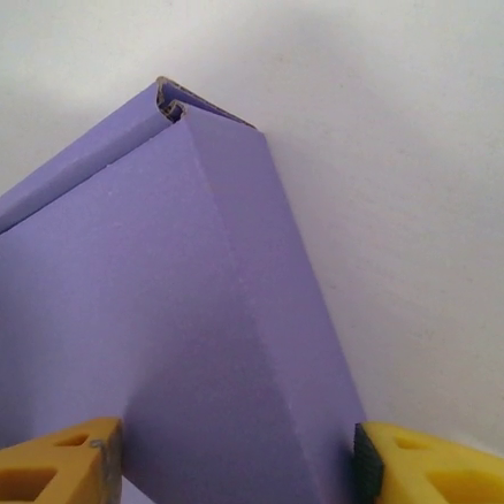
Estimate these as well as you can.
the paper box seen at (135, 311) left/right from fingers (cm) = left: 2.2
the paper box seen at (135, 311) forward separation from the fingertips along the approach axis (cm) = 0.9
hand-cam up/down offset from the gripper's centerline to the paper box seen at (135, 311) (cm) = up: 2.7
